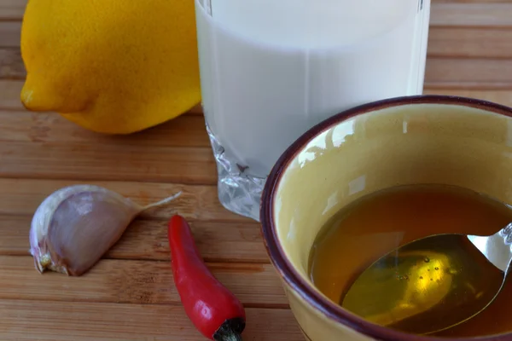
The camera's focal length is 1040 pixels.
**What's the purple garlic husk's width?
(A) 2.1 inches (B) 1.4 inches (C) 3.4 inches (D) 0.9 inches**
D

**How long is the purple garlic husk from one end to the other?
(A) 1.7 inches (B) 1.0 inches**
A

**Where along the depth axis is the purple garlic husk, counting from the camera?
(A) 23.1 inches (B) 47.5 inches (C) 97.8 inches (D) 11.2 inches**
D

